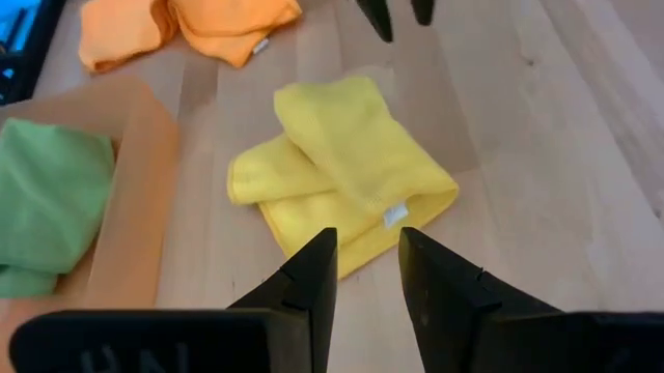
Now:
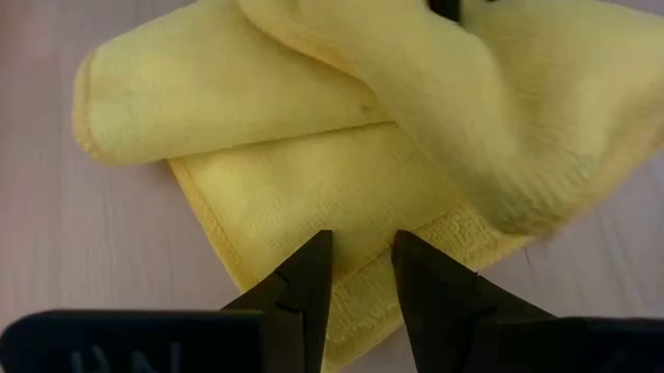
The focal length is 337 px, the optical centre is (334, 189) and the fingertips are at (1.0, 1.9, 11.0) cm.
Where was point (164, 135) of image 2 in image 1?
[262, 194]
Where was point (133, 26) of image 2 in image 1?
[249, 147]
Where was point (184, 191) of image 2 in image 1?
[264, 217]
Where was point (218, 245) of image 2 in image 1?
[280, 242]
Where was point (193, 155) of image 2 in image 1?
[270, 203]
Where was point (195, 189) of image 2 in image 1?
[269, 216]
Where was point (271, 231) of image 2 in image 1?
[301, 236]
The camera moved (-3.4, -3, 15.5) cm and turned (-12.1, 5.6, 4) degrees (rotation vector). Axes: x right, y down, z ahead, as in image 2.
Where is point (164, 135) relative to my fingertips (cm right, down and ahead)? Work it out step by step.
Same point in image 1: (262, 194)
Lens distortion: small
Corrected for the turn = (262, 194) rotated by (12.1, -5.6, -4) degrees = (223, 128)
Disparity in x = 223 - 164 = 59 px
Pixels from centre = 223 - 334 = -111 px
Depth = (focal length * move right - pixels from centre * move ahead) / disparity = (337 * (-3.4) - (-111) * 15.5) / 59 = (-1145.8 - (-1720.5)) / 59 = 574.7 / 59 = 9.7 cm
Right of the camera = (x - centre x) * depth / focal length = (164 - 334) * 9.7 / 337 = -4.9 cm
Down from the camera = (y - centre y) * depth / focal length = (135 - 189) * 9.7 / 337 = -1.6 cm
From the fingertips = (right, down, depth) - fingertips = (-4.9, -1.6, 9.7) - (1.0, 1.9, 11.0) = (-5.9, -3.5, -1.3) cm
Between the fingers? no
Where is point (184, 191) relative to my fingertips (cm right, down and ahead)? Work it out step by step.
Same point in image 1: (264, 217)
Lens distortion: small
Corrected for the turn = (264, 217) rotated by (12.1, -5.6, -4) degrees = (228, 151)
Disparity in x = 228 - 184 = 44 px
Pixels from centre = 228 - 334 = -106 px
Depth = (focal length * move right - pixels from centre * move ahead) / disparity = (337 * (-3.4) - (-106) * 15.5) / 44 = (-1145.8 - (-1643)) / 44 = 497.2 / 44 = 11.3 cm
Right of the camera = (x - centre x) * depth / focal length = (184 - 334) * 11.3 / 337 = -5.0 cm
Down from the camera = (y - centre y) * depth / focal length = (191 - 189) * 11.3 / 337 = 0.1 cm
From the fingertips = (right, down, depth) - fingertips = (-5.0, 0.1, 11.3) - (1.0, 1.9, 11.0) = (-6.0, -1.8, 0.3) cm
Between the fingers? no
